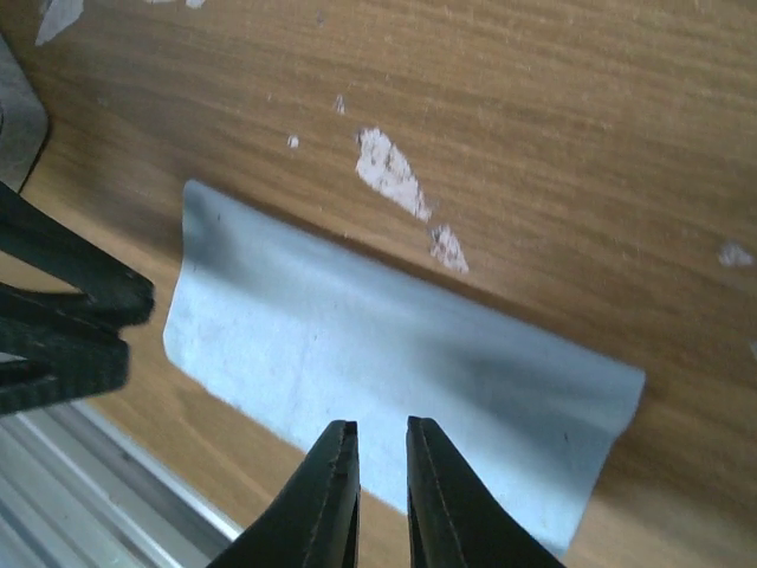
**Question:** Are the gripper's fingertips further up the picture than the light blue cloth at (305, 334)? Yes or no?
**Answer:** No.

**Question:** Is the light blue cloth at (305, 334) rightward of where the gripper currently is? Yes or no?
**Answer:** no

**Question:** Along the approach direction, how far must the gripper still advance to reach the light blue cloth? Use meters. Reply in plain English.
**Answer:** Something like 0.047 metres.

